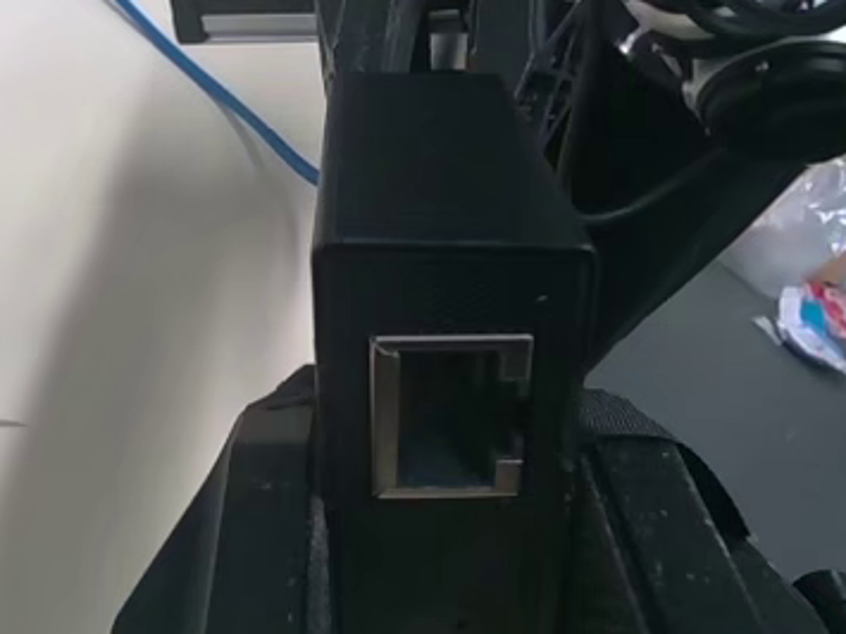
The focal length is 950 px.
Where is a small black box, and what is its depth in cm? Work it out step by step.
Position in the image: (446, 392)
Endpoints: (320, 431), (570, 431)
Apparent size = 570 - 320 = 250 px
True size ~ 1.9 cm
Distance = focal length * true size / apparent size = 950 * 1.9 / 250 = 7.2 cm
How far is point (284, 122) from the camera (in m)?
0.369
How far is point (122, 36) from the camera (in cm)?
37.1
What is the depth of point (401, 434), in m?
0.071
